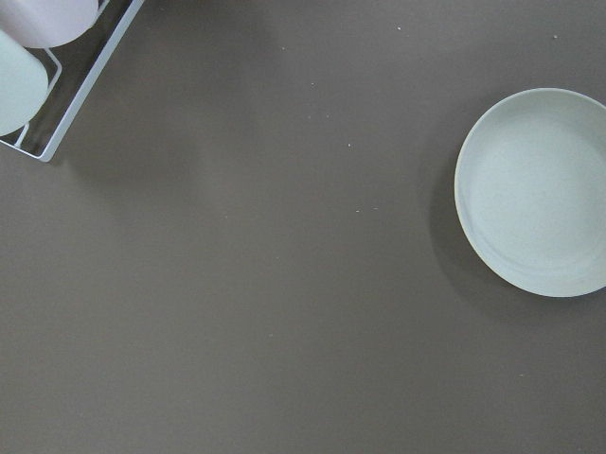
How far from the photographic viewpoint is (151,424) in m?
0.389

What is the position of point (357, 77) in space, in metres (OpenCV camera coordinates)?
(0.054, -0.151, 0.437)

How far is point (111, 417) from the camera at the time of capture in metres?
0.387

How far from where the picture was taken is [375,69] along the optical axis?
0.439 m

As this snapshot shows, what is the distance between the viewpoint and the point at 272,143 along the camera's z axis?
1.389 ft

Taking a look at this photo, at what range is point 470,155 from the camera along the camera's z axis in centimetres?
42.1

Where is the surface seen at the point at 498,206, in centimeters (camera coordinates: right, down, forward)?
(19.1, -2.2, 42.9)

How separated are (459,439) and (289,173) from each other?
297mm

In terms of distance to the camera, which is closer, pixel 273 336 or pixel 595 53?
pixel 273 336

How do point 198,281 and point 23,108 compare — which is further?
point 198,281

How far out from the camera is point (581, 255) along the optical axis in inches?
16.88

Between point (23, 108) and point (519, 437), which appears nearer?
point (23, 108)

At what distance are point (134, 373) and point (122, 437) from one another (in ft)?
0.184

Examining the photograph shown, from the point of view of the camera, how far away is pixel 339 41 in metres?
0.439

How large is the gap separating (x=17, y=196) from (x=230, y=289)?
0.212 metres

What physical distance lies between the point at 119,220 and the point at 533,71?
0.438 m

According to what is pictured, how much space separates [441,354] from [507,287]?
9.3 cm

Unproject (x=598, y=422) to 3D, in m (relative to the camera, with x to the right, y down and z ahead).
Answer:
(0.286, 0.187, 0.421)

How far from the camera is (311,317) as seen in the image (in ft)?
1.344

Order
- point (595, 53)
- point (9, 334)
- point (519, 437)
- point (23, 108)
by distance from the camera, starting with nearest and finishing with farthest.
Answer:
point (23, 108) < point (9, 334) < point (519, 437) < point (595, 53)

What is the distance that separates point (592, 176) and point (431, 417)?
0.287m

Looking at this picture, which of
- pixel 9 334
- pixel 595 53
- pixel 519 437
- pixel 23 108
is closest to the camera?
pixel 23 108

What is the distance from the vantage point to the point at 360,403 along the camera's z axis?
40.5cm
